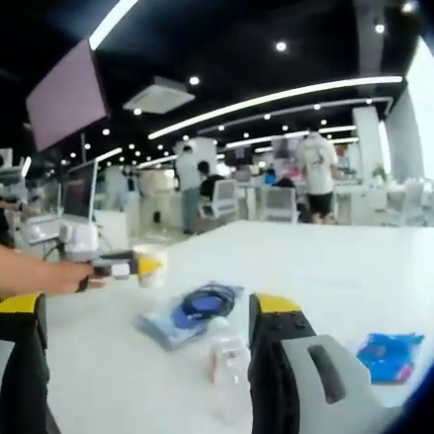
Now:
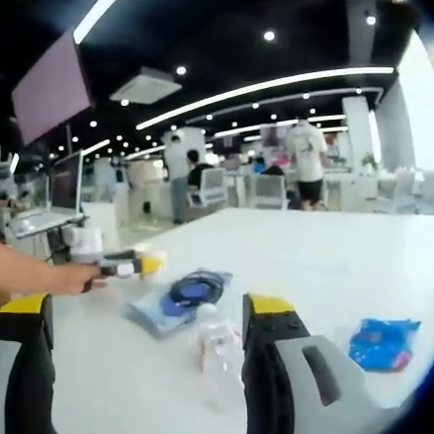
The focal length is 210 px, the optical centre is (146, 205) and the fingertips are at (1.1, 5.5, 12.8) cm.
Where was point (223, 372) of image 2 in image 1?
[235, 385]
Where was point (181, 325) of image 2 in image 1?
[192, 337]
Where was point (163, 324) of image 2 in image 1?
[175, 336]
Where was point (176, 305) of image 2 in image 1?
[188, 318]
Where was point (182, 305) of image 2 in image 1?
[194, 318]
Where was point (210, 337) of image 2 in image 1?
[221, 350]
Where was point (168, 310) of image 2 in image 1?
[180, 323]
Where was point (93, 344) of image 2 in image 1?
[102, 353]
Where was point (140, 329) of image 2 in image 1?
[152, 341]
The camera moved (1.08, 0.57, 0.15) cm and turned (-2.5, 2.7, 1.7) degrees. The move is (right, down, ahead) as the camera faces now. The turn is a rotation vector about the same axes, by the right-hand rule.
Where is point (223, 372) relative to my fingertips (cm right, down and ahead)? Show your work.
In image 1: (235, 385)
Lens distortion: too large to triangulate
Depth ≈ 15.3 cm
Right of the camera ≈ 7.9 cm
Down from the camera ≈ 17.2 cm
Offset = (right, down, depth) - fingertips = (7.9, 17.2, 15.3) - (1.1, 5.5, 12.8) = (6.8, 11.7, 2.5) cm
Would the fingertips close on that exact spot? no
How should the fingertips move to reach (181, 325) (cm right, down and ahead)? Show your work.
In image 1: (192, 337)
Lens distortion: too large to triangulate
Depth ≈ 29.7 cm
Right of the camera ≈ 5.7 cm
Down from the camera ≈ 19.6 cm
Offset = (right, down, depth) - fingertips = (5.7, 19.6, 29.7) - (1.1, 5.5, 12.8) = (4.6, 14.1, 16.9) cm
Would the fingertips close on that exact spot? no
